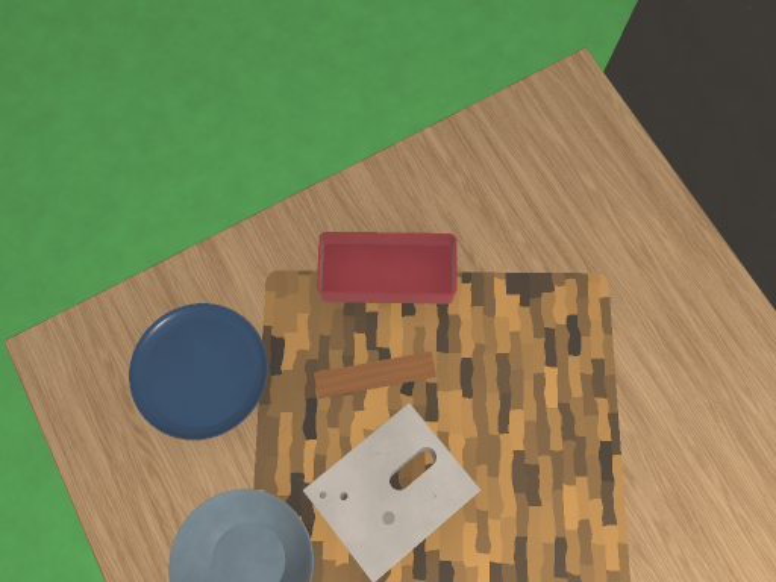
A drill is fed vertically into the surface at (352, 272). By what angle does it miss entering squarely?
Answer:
0 deg
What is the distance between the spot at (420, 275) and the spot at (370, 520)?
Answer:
28.1cm
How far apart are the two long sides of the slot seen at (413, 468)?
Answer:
2.0cm
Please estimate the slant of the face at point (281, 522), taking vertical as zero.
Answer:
45 deg
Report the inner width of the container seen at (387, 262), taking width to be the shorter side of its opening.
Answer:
6.7cm
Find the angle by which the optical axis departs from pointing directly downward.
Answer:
16 deg
